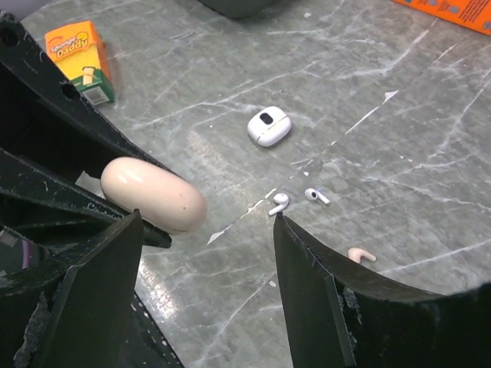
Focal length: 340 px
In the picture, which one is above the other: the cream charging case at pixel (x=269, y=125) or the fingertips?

the cream charging case at pixel (x=269, y=125)

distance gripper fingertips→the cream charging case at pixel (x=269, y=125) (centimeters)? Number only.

30.7

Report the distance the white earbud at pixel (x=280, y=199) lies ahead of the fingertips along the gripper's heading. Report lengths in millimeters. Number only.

167

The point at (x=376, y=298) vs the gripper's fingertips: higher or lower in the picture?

lower

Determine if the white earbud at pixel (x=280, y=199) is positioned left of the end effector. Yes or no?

no

